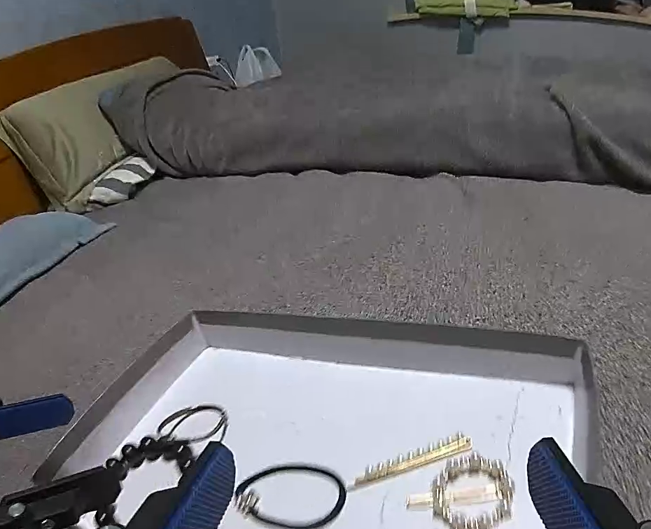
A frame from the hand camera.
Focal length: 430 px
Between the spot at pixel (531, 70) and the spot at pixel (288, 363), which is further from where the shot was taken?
spot at pixel (531, 70)
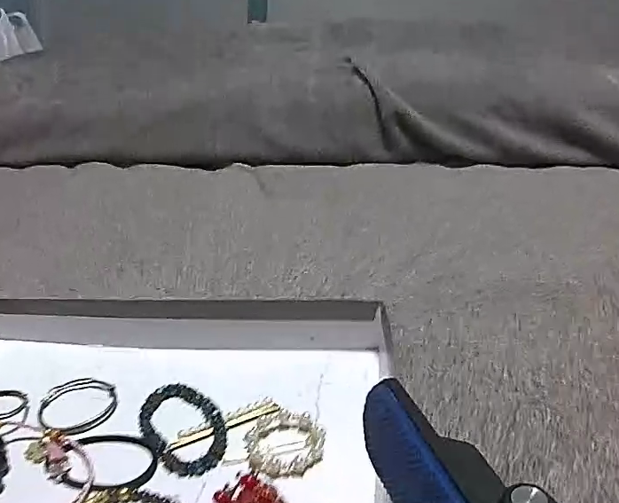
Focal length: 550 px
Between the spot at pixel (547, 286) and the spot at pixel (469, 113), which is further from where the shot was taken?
spot at pixel (469, 113)
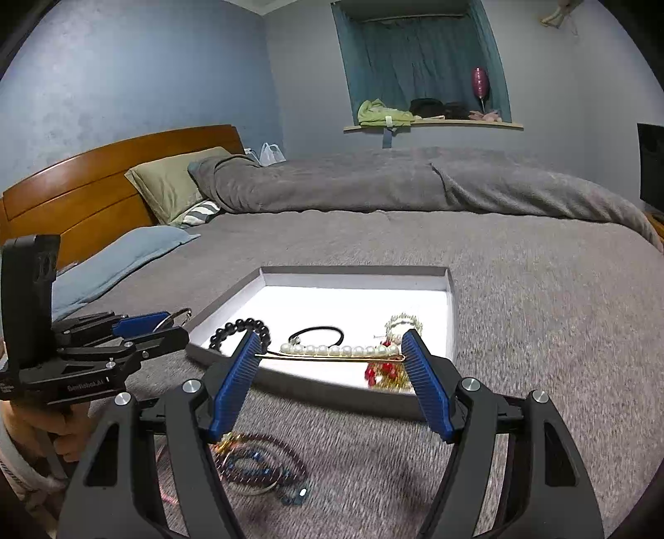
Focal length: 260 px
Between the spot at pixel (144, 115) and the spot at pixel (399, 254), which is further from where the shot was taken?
spot at pixel (144, 115)
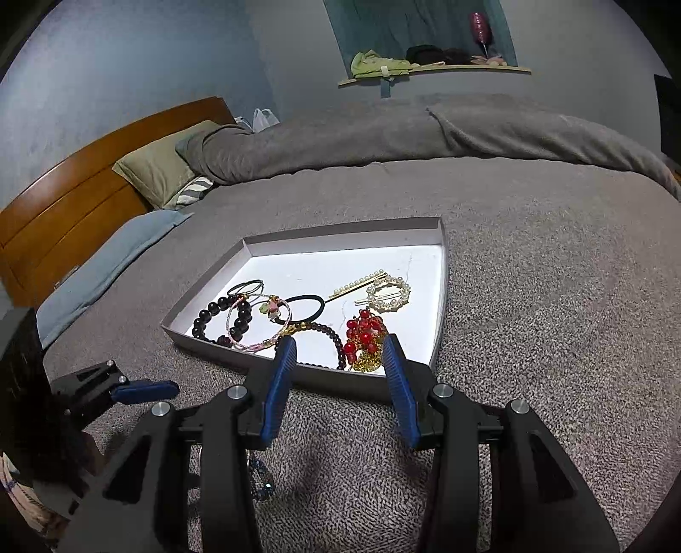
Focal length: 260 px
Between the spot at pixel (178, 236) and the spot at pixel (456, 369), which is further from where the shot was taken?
spot at pixel (178, 236)
